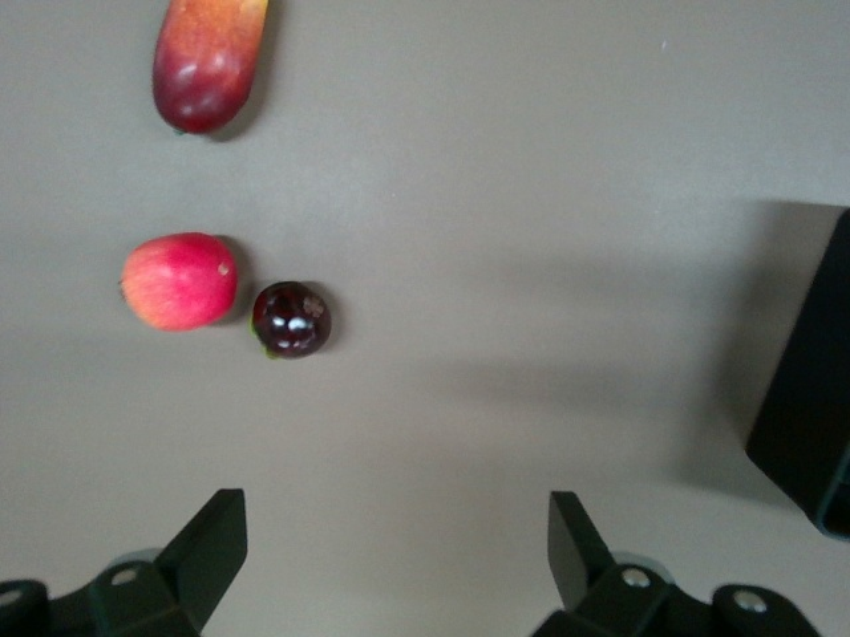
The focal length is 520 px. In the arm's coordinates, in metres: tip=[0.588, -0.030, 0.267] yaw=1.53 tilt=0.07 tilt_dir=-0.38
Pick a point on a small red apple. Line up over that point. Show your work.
Small red apple: pixel (178, 279)
Going straight down, the gripper lands at: (424, 348)
Gap right in the image ≈ -0.171 m
Gap up in the image ≈ 0.066 m
Image right, in the arm's axes = (cos(yaw), sin(yaw)) = (cos(1.53), sin(1.53)) = (0.041, 0.999)
Image up, in the arm's axes = (-sin(yaw), cos(yaw)) = (-0.999, 0.041)
Move = gap right · image right + gap up · image up = -0.171 · (0.041, 0.999) + 0.066 · (-0.999, 0.041) = (-0.073, -0.168) m
Target = tip + move = (0.588, -0.030) + (-0.073, -0.168) = (0.515, -0.198) m
Distance to move = √((-0.073)² + (-0.168)²) = 0.183 m
Already lined up (within 0.02 m)? 0.183 ≥ 0.02, so no
